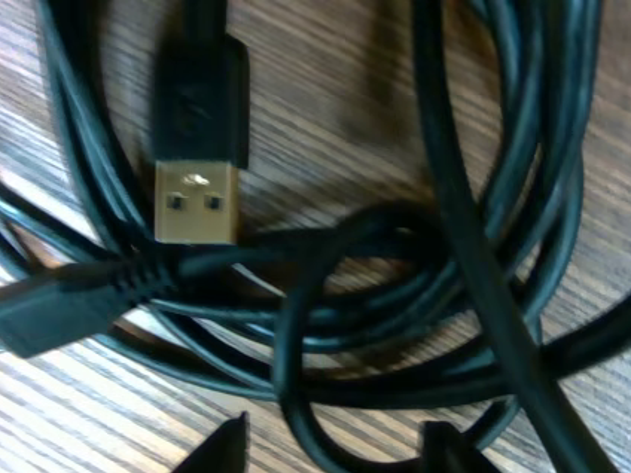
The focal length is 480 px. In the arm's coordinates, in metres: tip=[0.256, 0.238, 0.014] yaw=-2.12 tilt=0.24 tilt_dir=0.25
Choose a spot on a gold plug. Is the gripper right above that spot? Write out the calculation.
Gold plug: at (198, 201)
Going straight down, the gripper lands at: (354, 395)
Error right in the image ≈ -0.033 m
Error up in the image ≈ 0.045 m
Image right, in the arm's axes = (cos(yaw), sin(yaw)) = (cos(-2.12), sin(-2.12)) = (-0.522, -0.853)
Image up, in the arm's axes = (-sin(yaw), cos(yaw)) = (0.853, -0.522)
Move = error right × image right + error up × image up = -0.033 × (-0.522, -0.853) + 0.045 × (0.853, -0.522) = (0.056, 0.005) m
Goal = tip + move = (0.256, 0.238) + (0.056, 0.005) = (0.312, 0.243) m
Distance to move = √(0.056² + 0.005²) = 0.056 m
Lined up (within 0.02 m)? 0.056 ≥ 0.02, so no
